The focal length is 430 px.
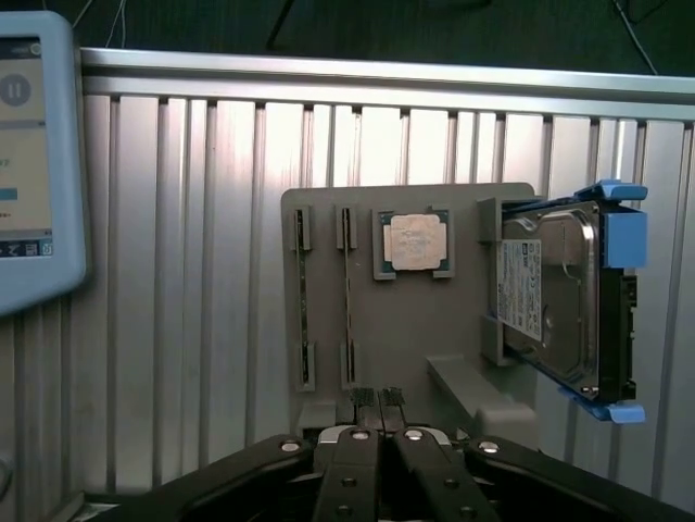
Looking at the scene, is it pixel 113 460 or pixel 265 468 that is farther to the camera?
pixel 113 460

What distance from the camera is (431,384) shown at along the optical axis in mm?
357

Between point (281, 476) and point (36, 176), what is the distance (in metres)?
0.338

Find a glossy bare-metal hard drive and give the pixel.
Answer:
[565,295]

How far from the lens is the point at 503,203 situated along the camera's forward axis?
31.3 cm

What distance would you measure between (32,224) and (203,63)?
183 millimetres

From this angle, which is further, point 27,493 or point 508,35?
point 508,35

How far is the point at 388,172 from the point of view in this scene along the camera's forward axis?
1.164 ft

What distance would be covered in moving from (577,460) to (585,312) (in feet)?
0.759

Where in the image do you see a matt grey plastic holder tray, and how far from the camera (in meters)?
[413, 327], 0.353 meters

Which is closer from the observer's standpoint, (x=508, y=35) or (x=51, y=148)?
(x=51, y=148)

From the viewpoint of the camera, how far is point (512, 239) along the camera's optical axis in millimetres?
298

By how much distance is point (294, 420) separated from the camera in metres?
0.359

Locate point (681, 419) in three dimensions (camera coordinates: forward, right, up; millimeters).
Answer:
(370, 293, -133)

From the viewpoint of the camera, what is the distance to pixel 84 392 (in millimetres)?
361

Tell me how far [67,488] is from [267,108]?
1.206 feet

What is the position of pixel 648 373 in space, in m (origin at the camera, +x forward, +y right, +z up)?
(0.367, 0.263, -0.093)

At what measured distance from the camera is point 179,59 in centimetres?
34.7

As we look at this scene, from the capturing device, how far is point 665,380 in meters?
0.368
